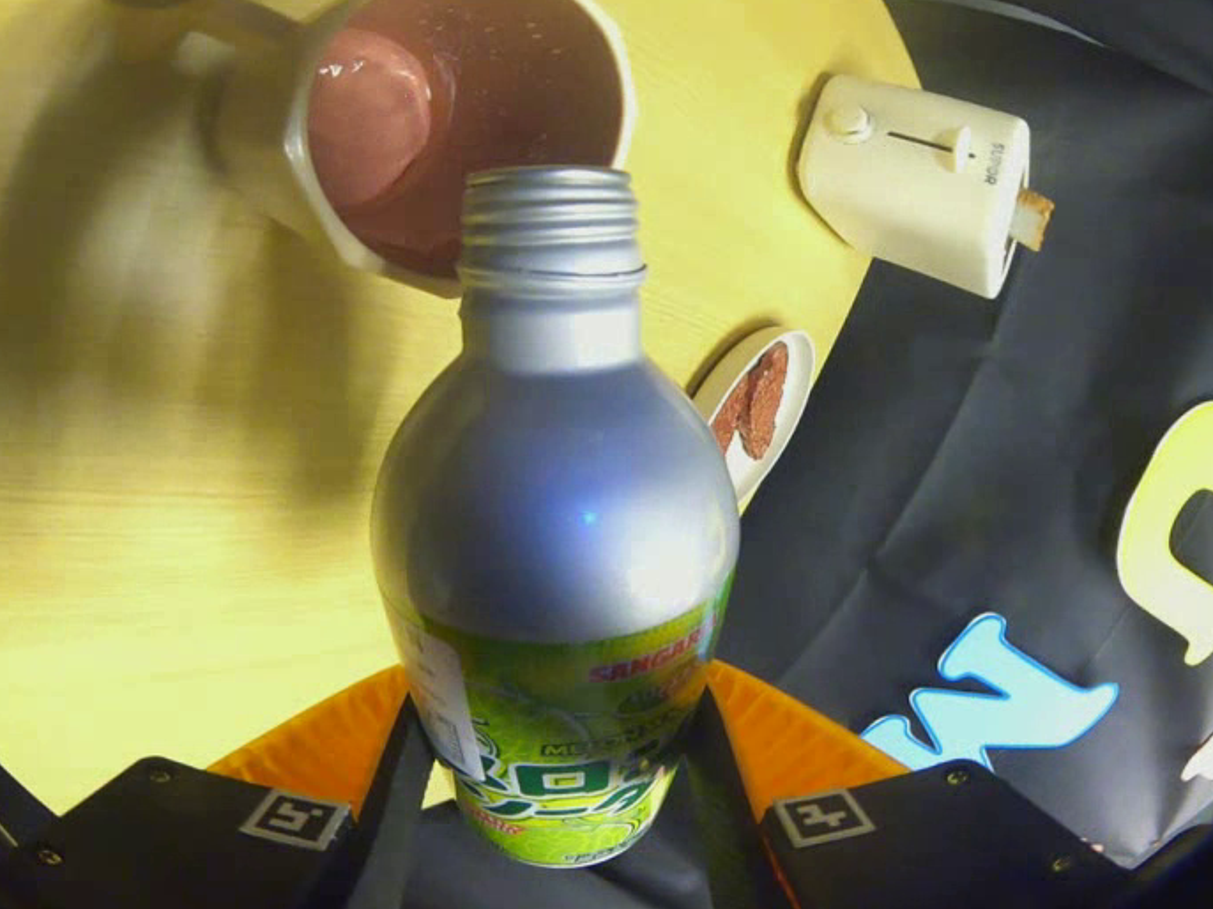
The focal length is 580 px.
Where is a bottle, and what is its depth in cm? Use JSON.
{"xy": [557, 531], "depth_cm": 7.7}
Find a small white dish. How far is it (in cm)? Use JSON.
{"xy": [747, 469], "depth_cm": 53.0}
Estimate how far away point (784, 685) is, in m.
0.650
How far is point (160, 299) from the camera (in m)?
0.173
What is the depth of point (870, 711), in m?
0.573
